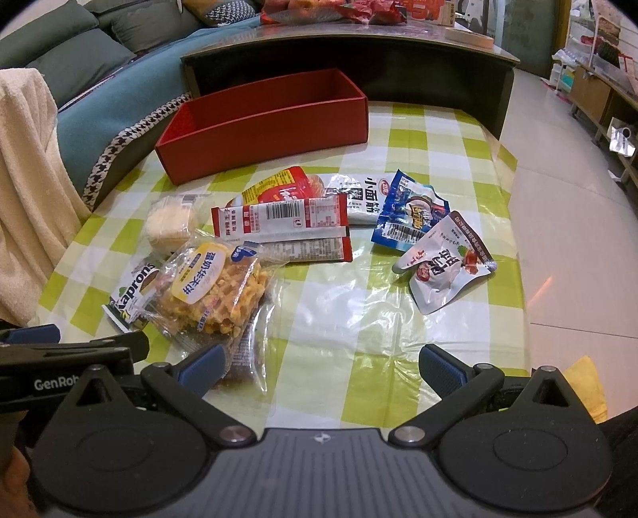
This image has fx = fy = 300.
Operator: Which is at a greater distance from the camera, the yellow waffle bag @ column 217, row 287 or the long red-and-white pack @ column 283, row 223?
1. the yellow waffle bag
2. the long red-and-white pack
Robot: 2
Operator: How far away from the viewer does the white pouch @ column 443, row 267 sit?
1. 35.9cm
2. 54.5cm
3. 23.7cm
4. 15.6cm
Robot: 3
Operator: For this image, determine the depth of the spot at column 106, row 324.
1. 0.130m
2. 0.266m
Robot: 2
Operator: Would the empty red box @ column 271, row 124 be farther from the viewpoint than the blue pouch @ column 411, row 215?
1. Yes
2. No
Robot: 1
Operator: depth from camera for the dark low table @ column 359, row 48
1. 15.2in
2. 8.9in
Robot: 1
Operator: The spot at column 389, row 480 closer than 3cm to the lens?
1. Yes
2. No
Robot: 2
